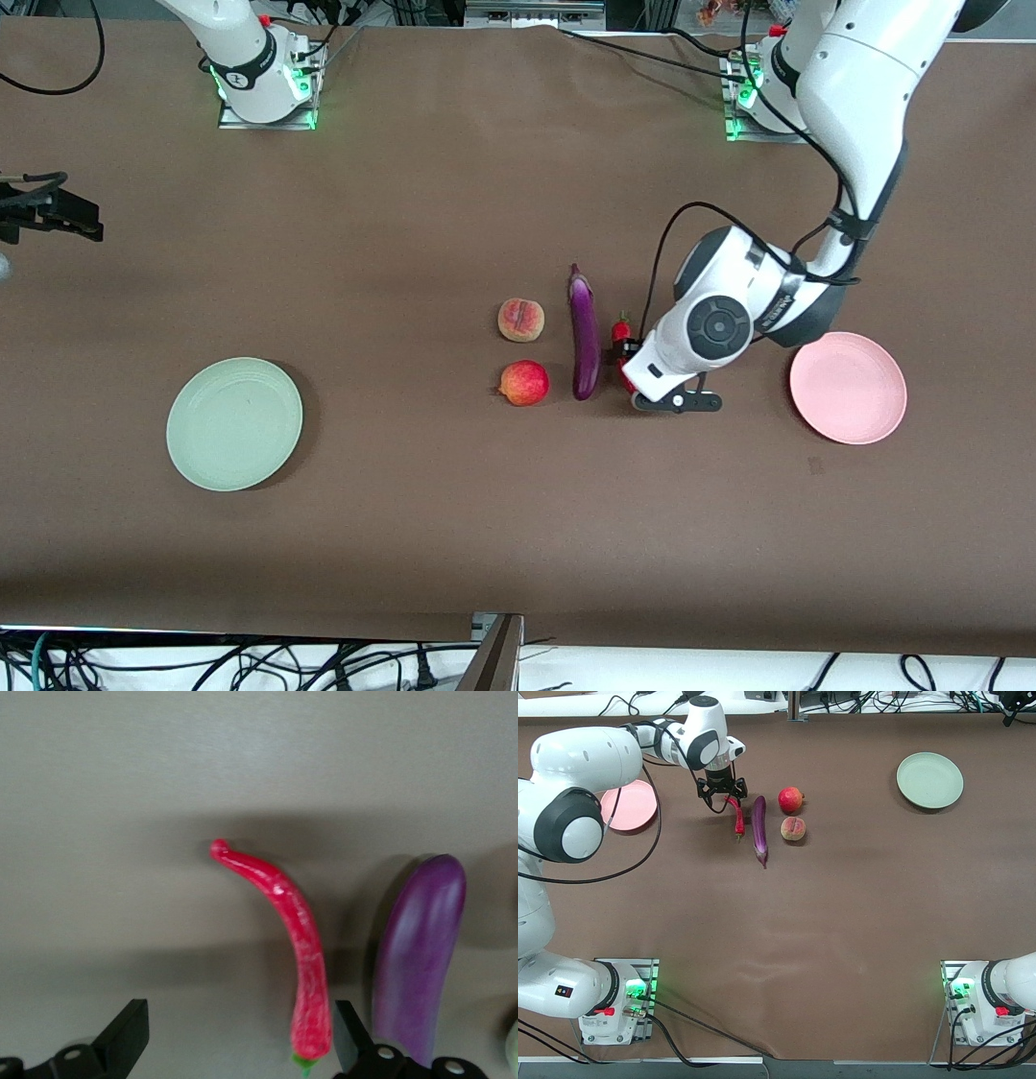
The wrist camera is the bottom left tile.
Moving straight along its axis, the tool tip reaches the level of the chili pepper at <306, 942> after 1.1 inches.
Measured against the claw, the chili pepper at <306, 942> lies right.
